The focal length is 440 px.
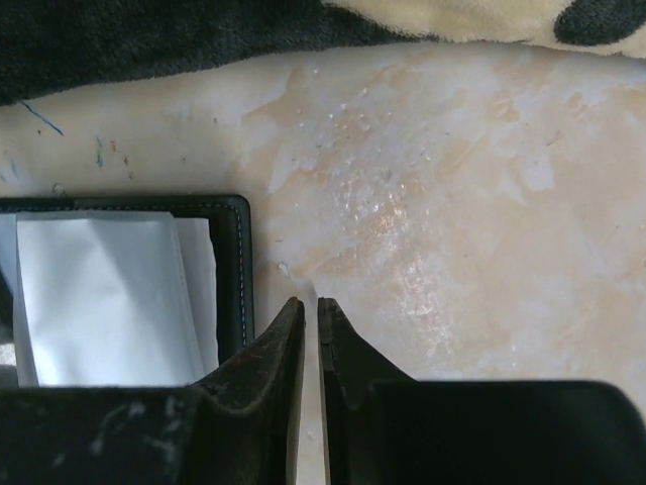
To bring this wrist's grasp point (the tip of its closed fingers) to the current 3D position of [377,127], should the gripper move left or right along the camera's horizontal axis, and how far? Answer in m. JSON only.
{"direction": "right", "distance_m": 0.024}

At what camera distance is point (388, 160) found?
0.164 meters

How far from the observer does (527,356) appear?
174 millimetres

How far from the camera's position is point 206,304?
0.505 feet

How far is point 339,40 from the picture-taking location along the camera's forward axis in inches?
4.96

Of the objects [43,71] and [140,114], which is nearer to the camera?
[43,71]

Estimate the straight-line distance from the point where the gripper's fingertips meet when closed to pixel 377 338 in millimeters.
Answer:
35

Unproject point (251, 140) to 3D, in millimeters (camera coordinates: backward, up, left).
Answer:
(-159, 37, 26)

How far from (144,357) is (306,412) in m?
0.065

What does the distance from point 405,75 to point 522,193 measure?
0.064m

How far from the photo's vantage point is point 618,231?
0.570ft

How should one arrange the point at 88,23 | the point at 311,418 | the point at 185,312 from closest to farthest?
the point at 88,23, the point at 185,312, the point at 311,418

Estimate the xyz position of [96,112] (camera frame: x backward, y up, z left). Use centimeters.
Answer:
(-15.4, 4.6, 8.0)

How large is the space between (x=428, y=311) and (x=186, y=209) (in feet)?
0.324

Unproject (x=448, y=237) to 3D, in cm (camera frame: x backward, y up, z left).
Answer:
(-16.8, 0.2, -4.8)

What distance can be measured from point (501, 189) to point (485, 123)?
0.026 m

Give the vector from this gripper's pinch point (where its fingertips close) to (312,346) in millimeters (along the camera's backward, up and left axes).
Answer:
(-18, -18, 1)

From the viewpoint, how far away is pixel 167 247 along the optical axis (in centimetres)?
14.2

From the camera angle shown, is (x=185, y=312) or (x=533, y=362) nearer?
(x=185, y=312)

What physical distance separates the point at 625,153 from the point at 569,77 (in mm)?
38

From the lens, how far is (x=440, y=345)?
0.561 ft

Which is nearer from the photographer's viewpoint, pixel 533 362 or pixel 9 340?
pixel 9 340

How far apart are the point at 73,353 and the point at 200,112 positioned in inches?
3.60

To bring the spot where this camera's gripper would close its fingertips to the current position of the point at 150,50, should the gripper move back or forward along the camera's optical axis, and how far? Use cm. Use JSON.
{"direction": "back", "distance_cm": 3.2}

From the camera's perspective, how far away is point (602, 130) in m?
0.170

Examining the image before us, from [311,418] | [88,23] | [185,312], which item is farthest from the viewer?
[311,418]

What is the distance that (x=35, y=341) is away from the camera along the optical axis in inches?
5.47
